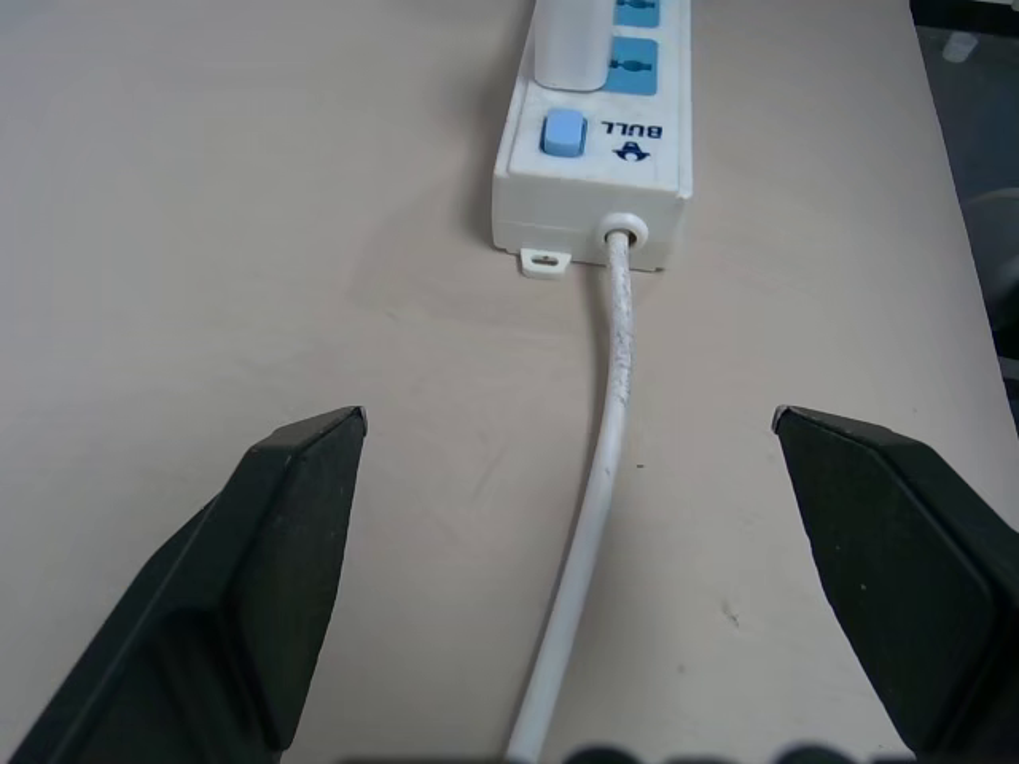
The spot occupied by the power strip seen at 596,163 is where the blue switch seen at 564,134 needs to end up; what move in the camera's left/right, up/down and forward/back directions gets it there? 0.009 m to the right, 0.008 m down, 0.000 m forward
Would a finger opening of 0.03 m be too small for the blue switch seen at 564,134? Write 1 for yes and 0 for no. 0
